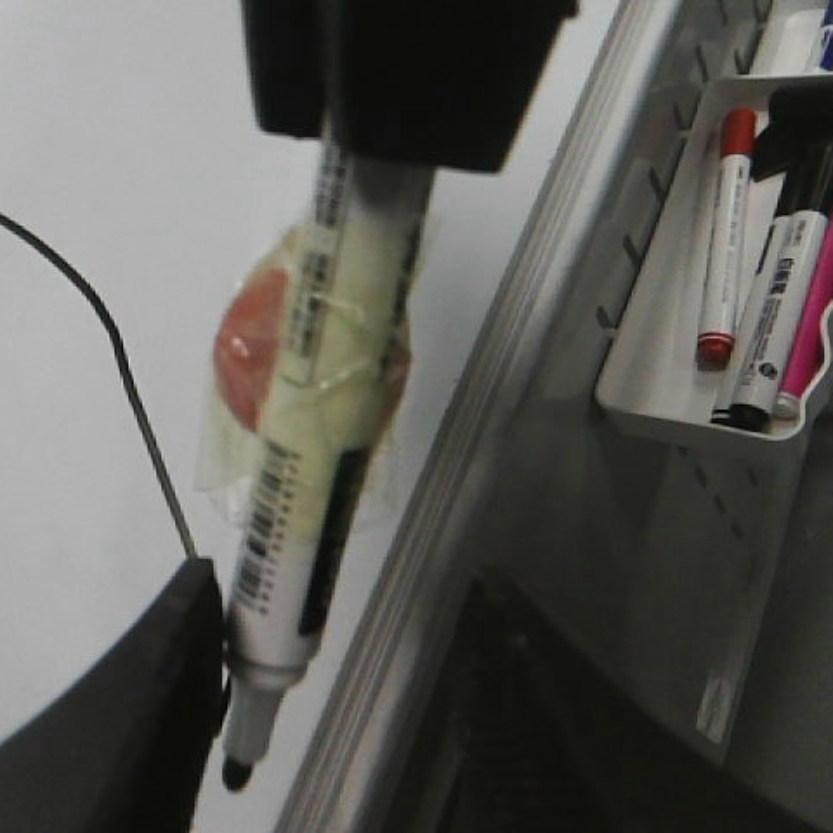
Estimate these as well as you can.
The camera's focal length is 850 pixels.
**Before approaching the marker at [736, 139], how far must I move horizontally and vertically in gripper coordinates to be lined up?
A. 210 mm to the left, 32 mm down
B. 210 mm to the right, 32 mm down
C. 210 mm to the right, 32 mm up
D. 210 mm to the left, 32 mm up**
C

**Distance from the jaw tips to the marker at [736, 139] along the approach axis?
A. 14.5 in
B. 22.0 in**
A

